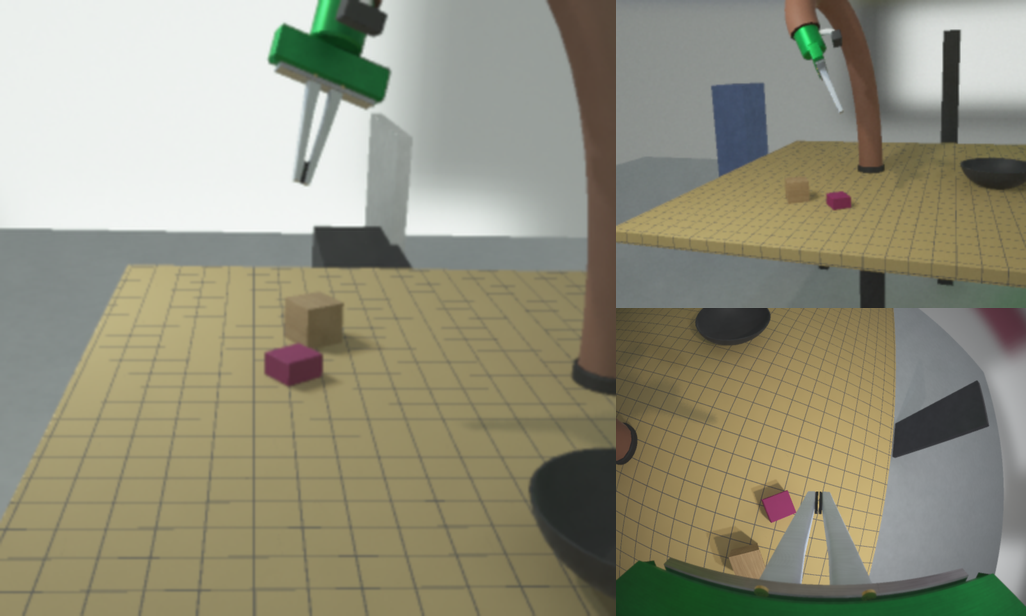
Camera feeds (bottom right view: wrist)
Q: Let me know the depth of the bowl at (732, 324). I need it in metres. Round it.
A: 0.41
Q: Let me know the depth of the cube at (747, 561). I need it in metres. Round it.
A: 0.29
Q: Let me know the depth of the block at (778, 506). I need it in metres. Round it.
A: 0.35
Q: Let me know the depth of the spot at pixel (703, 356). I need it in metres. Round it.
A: 0.37
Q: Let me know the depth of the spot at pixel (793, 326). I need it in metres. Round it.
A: 0.48
